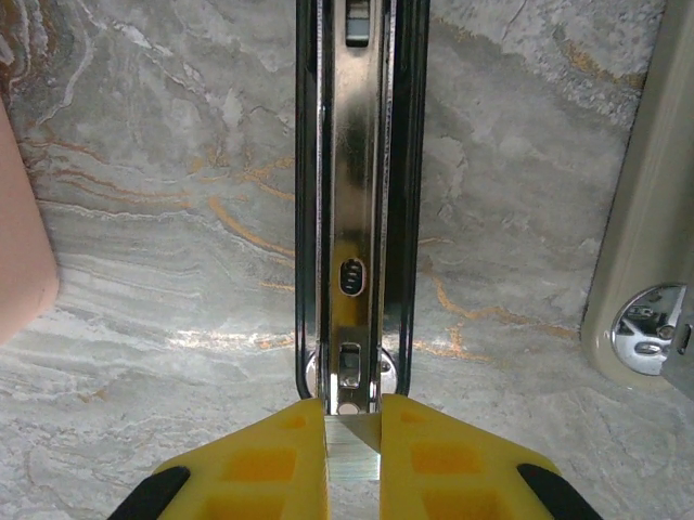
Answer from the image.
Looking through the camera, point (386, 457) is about 6.8 centimeters away.
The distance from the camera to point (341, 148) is 8.8 centimeters.
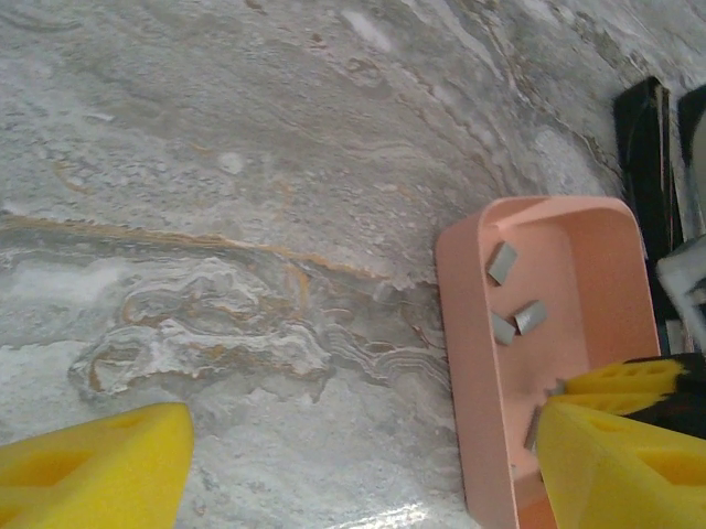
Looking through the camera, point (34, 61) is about 16.6 centimeters away.
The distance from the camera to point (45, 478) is 7.1 centimeters.
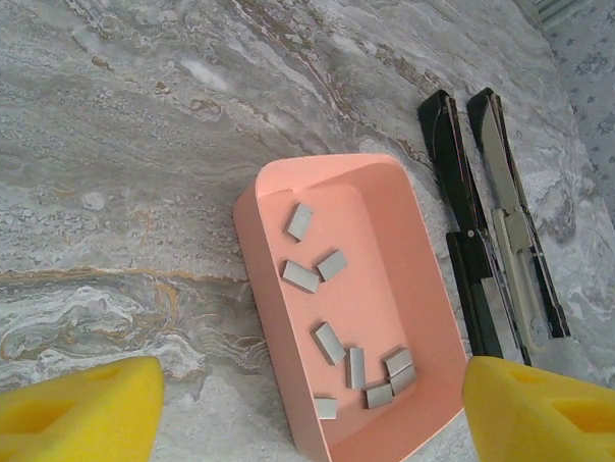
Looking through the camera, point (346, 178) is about 30.0 centimeters away.
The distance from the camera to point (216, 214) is 24.4 centimeters.
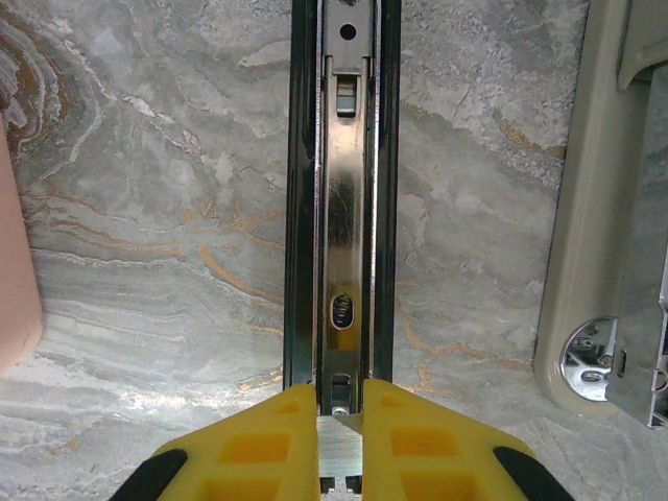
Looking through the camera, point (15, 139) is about 13.0 centimeters away.
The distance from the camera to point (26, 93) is 12.8 centimeters.
